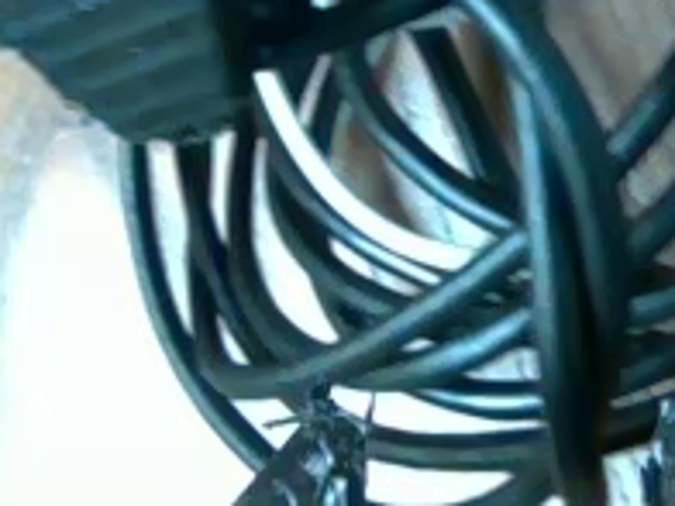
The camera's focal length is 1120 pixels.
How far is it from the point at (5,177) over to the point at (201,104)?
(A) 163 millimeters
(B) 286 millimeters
A
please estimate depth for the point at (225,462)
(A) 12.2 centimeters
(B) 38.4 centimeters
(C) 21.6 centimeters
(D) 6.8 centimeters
C
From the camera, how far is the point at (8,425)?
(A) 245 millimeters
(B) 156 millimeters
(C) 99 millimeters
A
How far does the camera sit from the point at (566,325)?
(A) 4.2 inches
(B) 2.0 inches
A
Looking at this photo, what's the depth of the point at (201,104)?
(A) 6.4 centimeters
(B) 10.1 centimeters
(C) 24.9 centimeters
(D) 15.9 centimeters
B
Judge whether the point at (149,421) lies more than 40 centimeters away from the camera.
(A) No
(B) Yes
A
